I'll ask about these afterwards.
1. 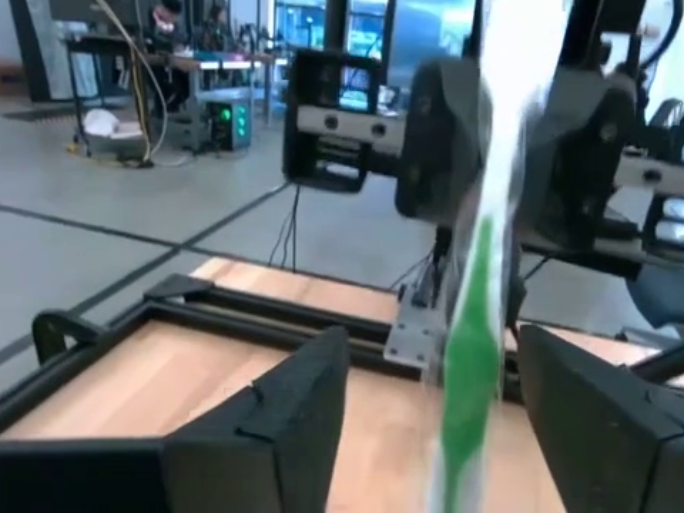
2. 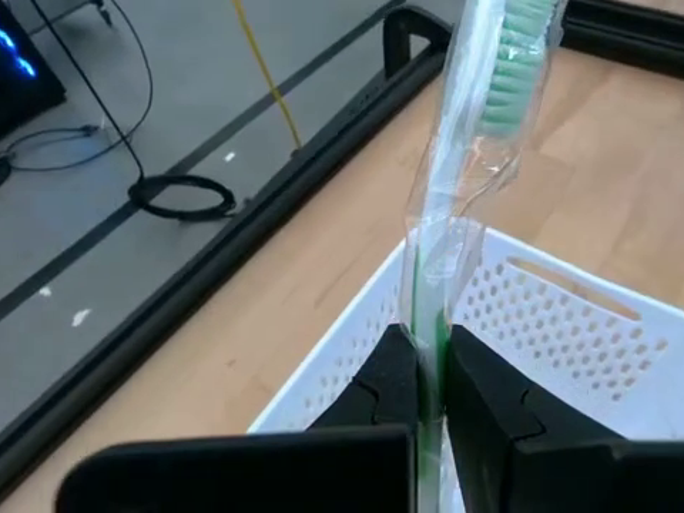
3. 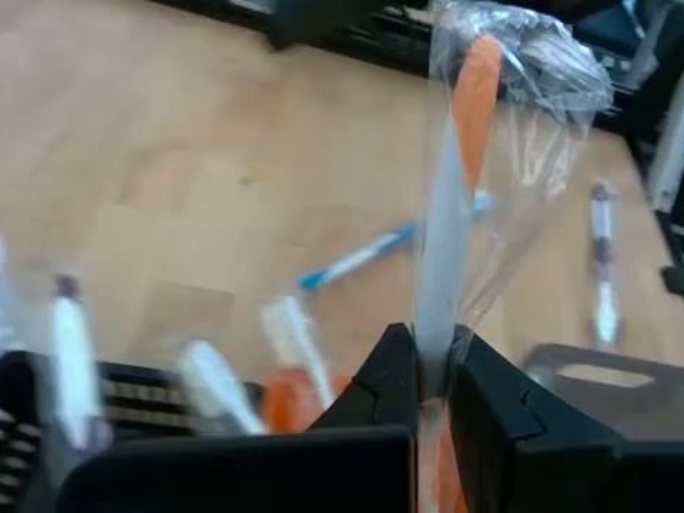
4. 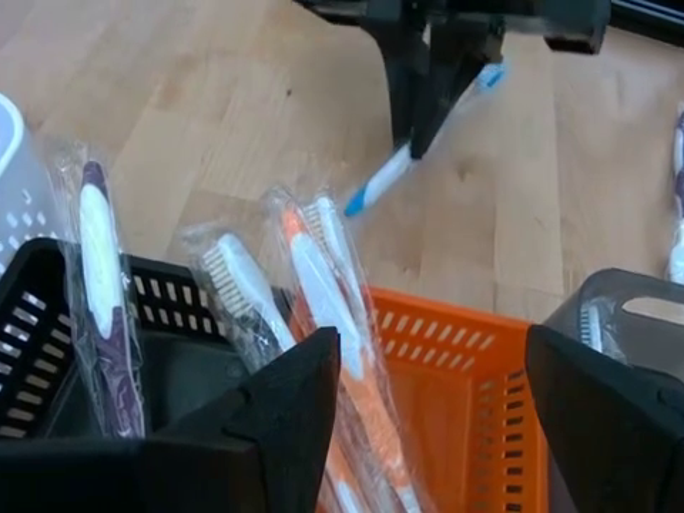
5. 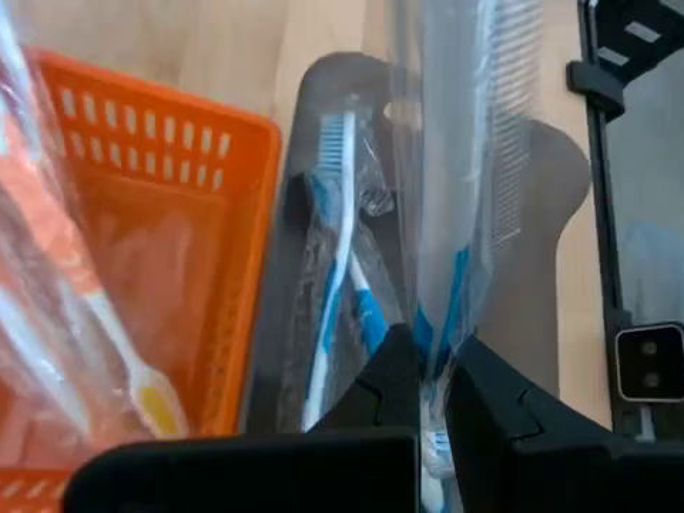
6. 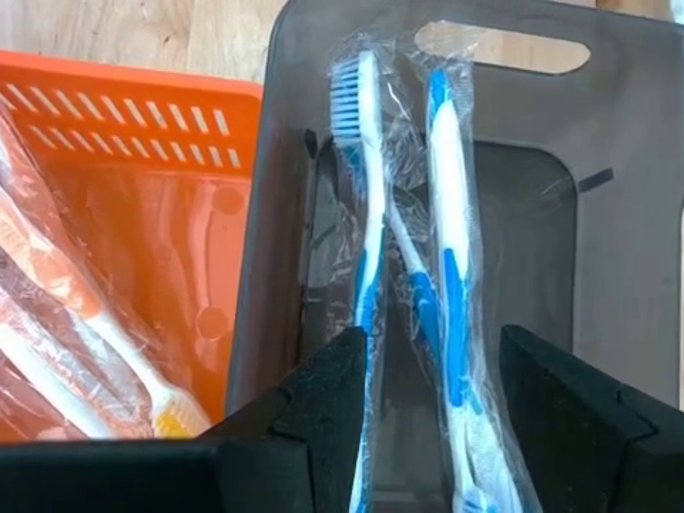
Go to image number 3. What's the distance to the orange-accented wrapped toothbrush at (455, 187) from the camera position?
The image puts the orange-accented wrapped toothbrush at (455, 187) at a depth of 8 cm.
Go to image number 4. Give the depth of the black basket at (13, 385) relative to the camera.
The black basket at (13, 385) appears at a camera distance of 20 cm.
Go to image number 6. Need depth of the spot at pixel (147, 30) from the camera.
The camera is separated from the spot at pixel (147, 30) by 21 cm.
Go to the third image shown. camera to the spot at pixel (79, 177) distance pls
The spot at pixel (79, 177) sits 32 cm from the camera.
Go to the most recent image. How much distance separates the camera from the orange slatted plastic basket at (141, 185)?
The depth of the orange slatted plastic basket at (141, 185) is 20 cm.
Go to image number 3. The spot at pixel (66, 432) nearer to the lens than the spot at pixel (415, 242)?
Yes
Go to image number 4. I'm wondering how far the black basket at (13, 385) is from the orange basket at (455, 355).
The 3D distance between the orange basket at (455, 355) and the black basket at (13, 385) comes to 19 cm.
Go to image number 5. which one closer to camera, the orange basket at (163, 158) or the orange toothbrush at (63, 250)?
When the orange basket at (163, 158) and the orange toothbrush at (63, 250) are compared by distance to the camera, the closer is the orange toothbrush.
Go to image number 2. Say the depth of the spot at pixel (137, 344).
The estimated depth of the spot at pixel (137, 344) from the camera is 28 cm.
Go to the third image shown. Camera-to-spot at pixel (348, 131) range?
Looking through the camera, the spot at pixel (348, 131) is about 40 cm away.
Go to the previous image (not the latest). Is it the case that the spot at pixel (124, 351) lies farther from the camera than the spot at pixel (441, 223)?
Yes
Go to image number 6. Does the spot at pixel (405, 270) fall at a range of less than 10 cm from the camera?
No
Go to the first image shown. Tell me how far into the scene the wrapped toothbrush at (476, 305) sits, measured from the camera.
The wrapped toothbrush at (476, 305) appears at a camera distance of 8 cm.
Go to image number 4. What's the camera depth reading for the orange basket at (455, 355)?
The orange basket at (455, 355) lies at roughly 23 cm from the camera.
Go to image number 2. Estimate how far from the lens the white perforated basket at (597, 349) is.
Looking through the camera, the white perforated basket at (597, 349) is about 21 cm away.
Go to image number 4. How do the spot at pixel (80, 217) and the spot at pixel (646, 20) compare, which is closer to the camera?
Between the spot at pixel (646, 20) and the spot at pixel (80, 217), the nearer to the camera turns out to be the spot at pixel (80, 217).
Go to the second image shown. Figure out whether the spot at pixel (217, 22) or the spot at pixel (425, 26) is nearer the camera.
Out of the spot at pixel (425, 26) and the spot at pixel (217, 22), closest to the camera is the spot at pixel (425, 26).
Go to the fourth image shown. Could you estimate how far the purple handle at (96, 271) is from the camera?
The purple handle at (96, 271) sits 18 cm from the camera.
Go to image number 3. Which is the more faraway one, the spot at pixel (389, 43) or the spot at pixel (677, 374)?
Comparing the spot at pixel (677, 374) and the spot at pixel (389, 43), the more distant object is the spot at pixel (389, 43).
